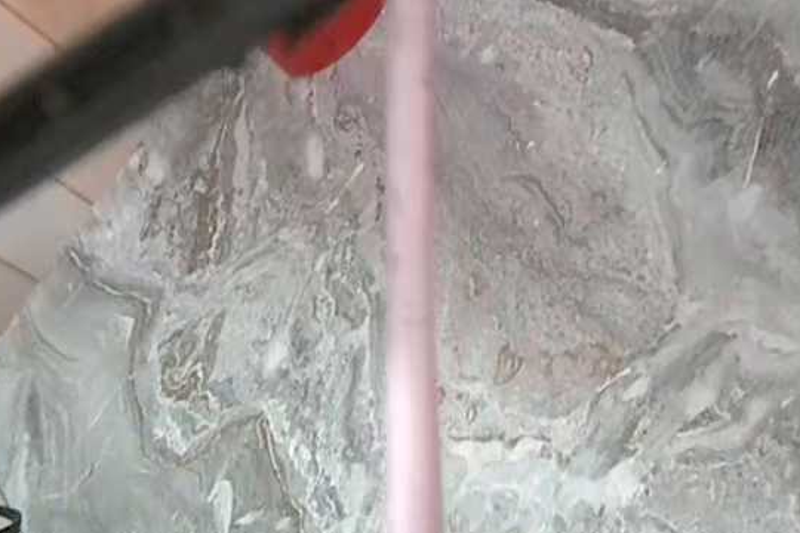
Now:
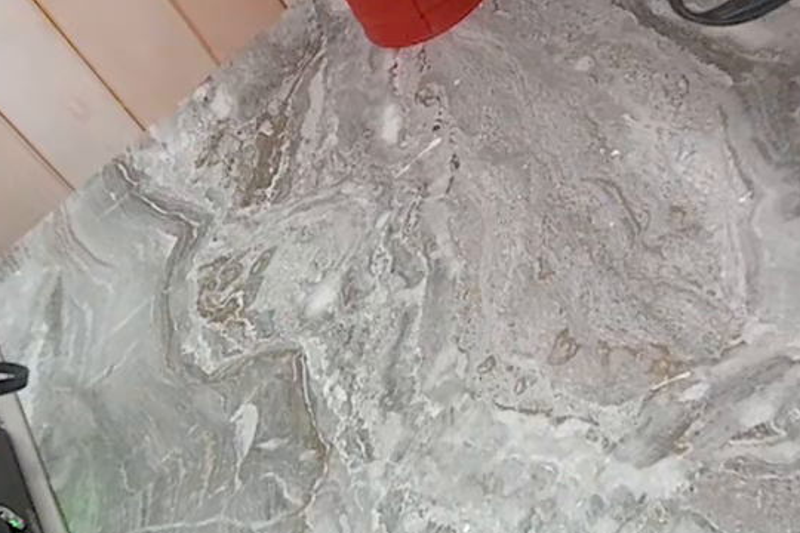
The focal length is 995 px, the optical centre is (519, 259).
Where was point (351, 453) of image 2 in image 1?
[323, 514]
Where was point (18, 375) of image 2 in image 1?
[0, 512]
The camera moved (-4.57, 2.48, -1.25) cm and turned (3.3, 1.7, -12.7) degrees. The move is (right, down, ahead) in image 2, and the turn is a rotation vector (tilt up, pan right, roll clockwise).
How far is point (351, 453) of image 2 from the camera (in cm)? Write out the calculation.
Match in image 1: (323, 514)
Lens distortion: small, but non-square pixels can throw off triangulation
Depth ≈ 42.0 cm
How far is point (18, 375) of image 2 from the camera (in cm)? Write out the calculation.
Match in image 1: (0, 512)
Lens distortion: small, but non-square pixels can throw off triangulation
Depth ≈ 47.7 cm
